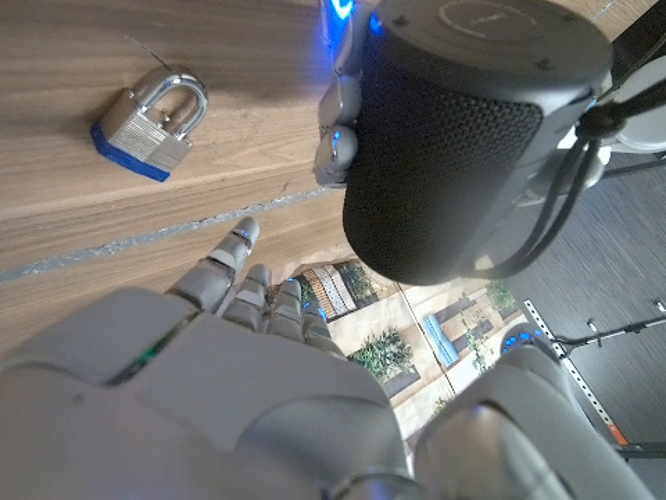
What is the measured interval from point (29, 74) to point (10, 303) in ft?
0.79

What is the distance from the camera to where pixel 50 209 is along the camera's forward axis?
224mm

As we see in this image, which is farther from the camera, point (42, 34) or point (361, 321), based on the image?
point (361, 321)

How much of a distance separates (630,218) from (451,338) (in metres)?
1.82

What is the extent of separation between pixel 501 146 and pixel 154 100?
193 mm

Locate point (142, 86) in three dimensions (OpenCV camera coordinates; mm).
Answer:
(-118, -92, 186)

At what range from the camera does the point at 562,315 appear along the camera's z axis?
2.07 m

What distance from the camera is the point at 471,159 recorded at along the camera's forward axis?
0.11 m

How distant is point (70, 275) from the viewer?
0.30 m

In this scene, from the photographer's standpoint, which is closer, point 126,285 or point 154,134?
point 154,134

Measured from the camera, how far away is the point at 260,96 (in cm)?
25.6

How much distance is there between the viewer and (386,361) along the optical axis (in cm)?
69.0

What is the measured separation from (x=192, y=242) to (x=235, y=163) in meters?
0.13

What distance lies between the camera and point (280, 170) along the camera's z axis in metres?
0.36

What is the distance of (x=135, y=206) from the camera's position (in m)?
0.27

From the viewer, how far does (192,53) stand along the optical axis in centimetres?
19.5

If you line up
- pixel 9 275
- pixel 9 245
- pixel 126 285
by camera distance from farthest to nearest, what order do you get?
1. pixel 126 285
2. pixel 9 275
3. pixel 9 245

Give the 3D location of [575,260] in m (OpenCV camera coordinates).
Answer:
(1.497, 0.066, 2.040)

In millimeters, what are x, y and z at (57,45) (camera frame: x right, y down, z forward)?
(-140, -96, 152)

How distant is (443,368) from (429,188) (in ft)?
2.37

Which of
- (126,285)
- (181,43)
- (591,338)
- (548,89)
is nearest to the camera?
(548,89)

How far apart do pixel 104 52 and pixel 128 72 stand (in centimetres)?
1.6

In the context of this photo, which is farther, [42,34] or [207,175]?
[207,175]
